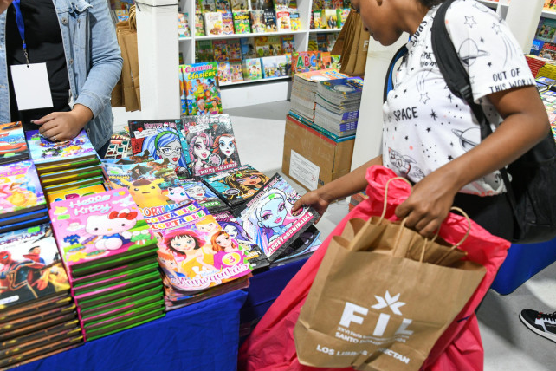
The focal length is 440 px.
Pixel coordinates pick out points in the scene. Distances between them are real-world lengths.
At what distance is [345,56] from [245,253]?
3.03 m

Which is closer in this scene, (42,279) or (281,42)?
(42,279)

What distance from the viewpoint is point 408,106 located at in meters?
1.04

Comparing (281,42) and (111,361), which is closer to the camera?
(111,361)

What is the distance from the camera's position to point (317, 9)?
17.4 feet

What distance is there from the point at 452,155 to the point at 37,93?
1.28 m

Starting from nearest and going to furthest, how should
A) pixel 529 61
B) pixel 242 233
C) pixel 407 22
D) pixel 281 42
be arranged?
pixel 407 22
pixel 242 233
pixel 529 61
pixel 281 42

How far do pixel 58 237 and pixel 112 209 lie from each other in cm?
14

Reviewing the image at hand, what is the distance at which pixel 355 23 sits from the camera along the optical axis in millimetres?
3761

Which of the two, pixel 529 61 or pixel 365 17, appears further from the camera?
pixel 529 61

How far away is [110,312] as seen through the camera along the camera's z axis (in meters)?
1.04

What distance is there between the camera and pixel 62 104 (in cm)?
158

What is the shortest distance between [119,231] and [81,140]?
484 mm

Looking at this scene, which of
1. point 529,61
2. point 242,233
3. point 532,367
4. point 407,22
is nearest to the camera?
point 407,22

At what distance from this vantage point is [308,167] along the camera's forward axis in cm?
338

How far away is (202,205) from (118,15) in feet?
10.6

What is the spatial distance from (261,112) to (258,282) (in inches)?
144

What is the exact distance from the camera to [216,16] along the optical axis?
4595 mm

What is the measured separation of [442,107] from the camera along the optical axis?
1.00 m

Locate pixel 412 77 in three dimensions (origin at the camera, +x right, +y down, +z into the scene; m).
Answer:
(0.32, -0.26, 1.05)

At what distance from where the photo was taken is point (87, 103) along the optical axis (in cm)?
148

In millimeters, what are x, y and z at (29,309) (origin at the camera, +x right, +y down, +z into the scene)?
(-515, 256, 916)

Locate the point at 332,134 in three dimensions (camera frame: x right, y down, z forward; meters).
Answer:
(0.39, -0.36, 3.14)
